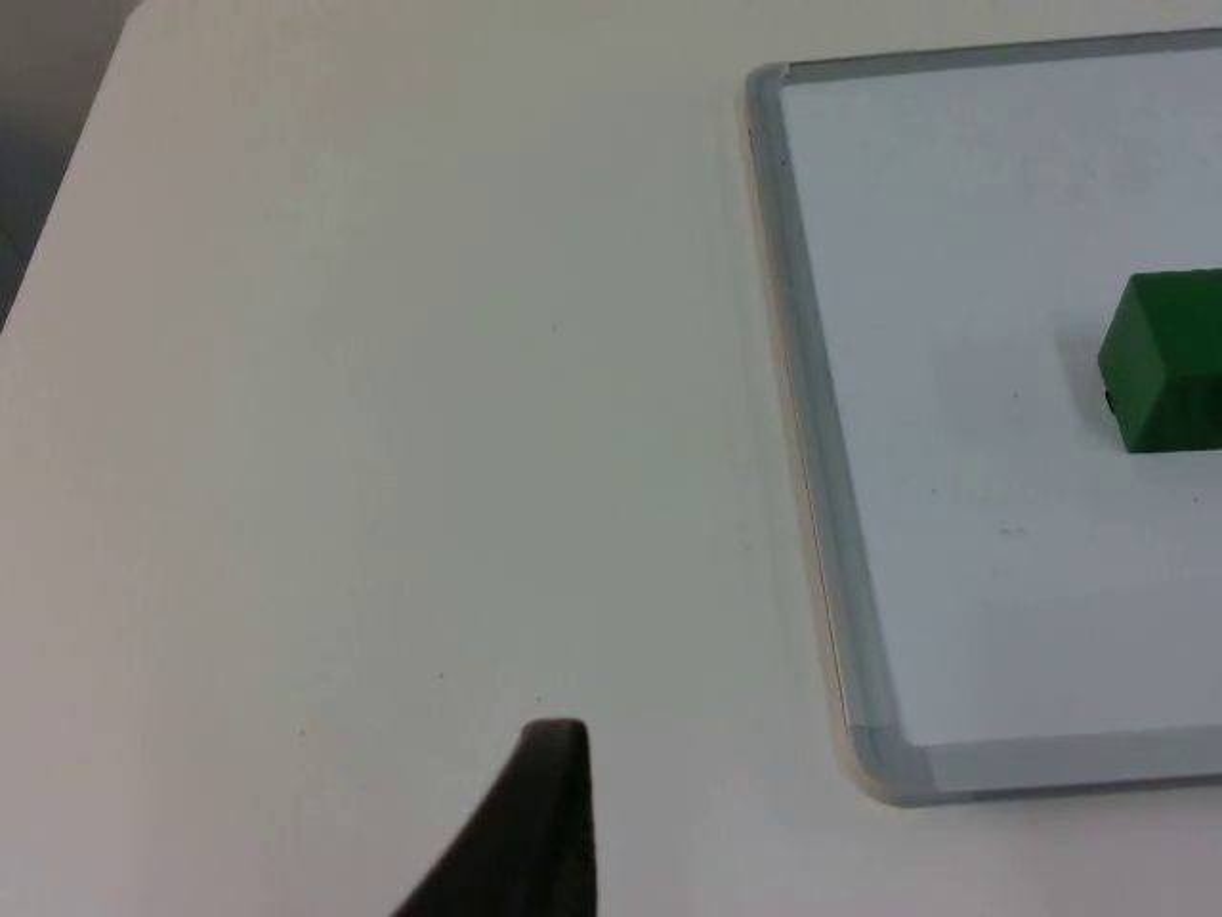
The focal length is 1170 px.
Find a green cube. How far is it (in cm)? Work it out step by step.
Position in the image: (1159, 358)
Edges: (1159, 274), (1159, 451)
Span in the image = 451 - 274 = 177 px
Physical span ≈ 6.6 cm
Distance from the camera = focal length * physical span / span in the image = 1170 * 6.6 / 177 = 43.6 cm
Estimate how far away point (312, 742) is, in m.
0.40
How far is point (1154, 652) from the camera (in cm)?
40.2
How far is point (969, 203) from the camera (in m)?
0.54
